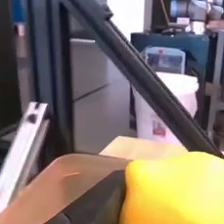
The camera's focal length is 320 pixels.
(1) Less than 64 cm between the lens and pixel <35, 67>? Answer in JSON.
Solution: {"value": true}
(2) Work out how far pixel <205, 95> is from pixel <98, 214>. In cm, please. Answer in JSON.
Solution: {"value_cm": 209.4}
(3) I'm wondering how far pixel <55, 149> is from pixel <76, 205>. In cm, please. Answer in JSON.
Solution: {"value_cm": 27.1}
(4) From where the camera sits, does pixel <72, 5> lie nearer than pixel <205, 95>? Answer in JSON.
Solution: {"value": true}
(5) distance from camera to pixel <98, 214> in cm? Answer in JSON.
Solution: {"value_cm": 7.7}
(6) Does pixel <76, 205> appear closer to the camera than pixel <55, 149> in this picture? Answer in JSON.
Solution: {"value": true}
